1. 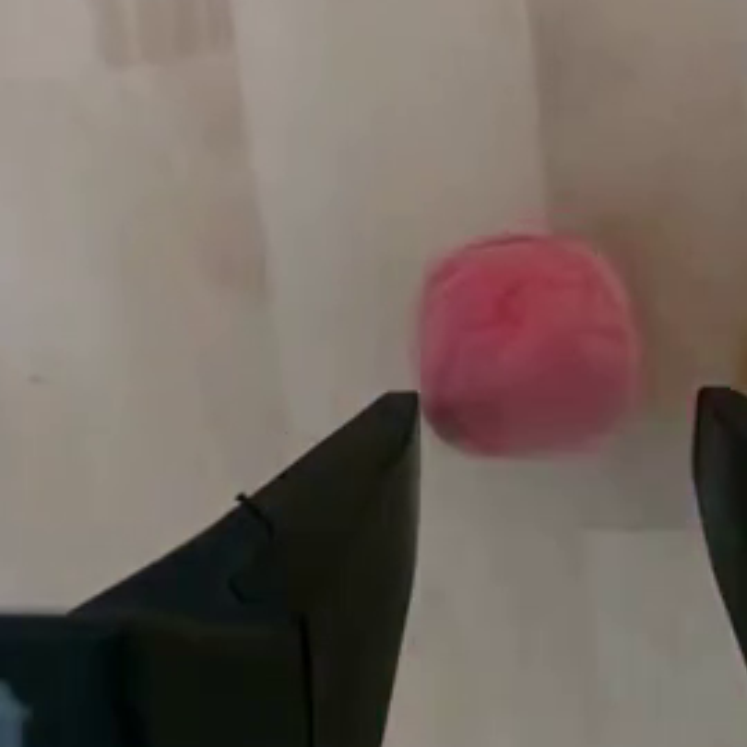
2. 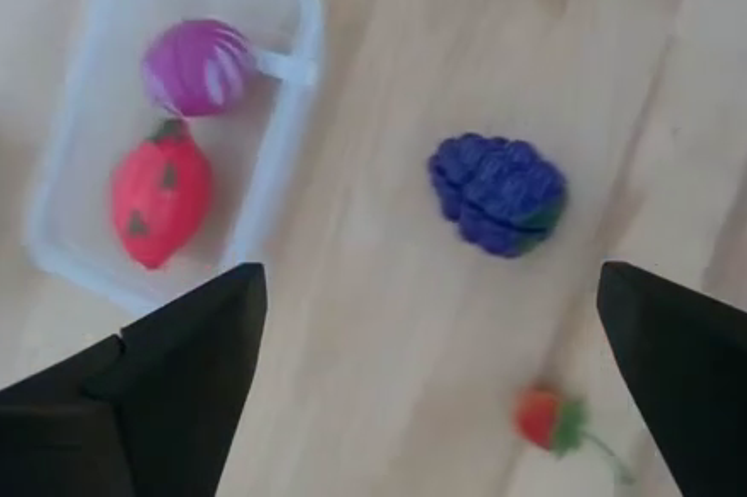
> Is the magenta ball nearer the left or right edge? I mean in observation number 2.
left
